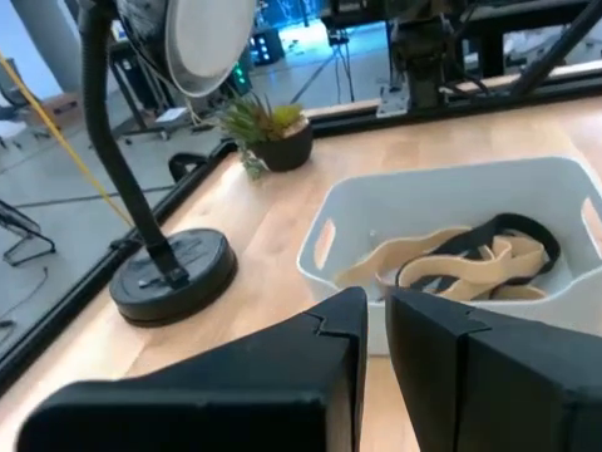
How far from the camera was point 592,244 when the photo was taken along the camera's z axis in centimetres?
25.3

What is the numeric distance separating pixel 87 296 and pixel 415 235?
14.10 inches

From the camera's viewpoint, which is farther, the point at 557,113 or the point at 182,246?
the point at 557,113

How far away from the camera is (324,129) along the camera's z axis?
0.70 metres

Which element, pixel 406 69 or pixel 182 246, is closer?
pixel 182 246

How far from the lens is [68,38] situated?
495.9 cm

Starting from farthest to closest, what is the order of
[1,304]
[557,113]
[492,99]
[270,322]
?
[1,304] → [492,99] → [557,113] → [270,322]

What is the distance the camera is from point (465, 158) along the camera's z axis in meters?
0.50

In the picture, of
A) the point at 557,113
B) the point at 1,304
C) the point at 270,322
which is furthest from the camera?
the point at 1,304

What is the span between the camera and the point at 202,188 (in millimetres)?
661

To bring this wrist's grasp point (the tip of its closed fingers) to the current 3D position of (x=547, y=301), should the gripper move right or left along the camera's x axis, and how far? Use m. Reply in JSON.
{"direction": "right", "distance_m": 0.118}

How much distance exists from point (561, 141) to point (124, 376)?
538 mm

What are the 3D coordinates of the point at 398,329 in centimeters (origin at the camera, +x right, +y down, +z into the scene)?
(2.1, 2.3, 8.8)

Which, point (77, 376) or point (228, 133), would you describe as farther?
point (228, 133)

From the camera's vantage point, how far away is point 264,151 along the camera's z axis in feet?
1.98

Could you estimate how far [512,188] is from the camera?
0.32m

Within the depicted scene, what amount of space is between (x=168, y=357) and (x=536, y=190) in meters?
0.34

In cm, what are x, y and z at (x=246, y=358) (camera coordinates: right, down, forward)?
(-0.7, 1.7, 5.3)

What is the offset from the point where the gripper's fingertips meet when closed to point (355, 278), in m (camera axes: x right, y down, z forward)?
(0.027, 0.023, 0.226)

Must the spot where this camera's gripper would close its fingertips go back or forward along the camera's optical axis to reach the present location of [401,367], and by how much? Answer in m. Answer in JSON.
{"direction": "back", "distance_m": 0.023}

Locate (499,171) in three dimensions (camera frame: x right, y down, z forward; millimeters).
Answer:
(161, -44, 316)

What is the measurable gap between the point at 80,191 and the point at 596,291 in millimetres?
3946

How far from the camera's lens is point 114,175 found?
41.4 cm

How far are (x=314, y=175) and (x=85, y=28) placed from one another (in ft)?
1.05

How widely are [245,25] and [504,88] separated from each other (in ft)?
1.49

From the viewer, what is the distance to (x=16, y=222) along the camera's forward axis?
2876mm

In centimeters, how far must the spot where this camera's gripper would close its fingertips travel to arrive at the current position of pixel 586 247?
23.9
